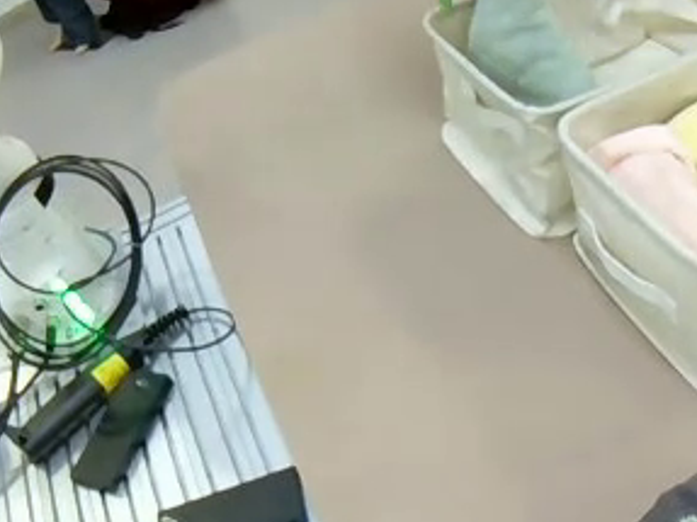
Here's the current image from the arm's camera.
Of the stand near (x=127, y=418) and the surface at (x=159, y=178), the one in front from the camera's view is the stand near (x=127, y=418).
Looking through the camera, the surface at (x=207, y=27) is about 132.2 inches away.
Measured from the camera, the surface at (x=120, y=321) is 41.3 inches away.
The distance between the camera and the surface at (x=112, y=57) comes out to 135.9 inches.
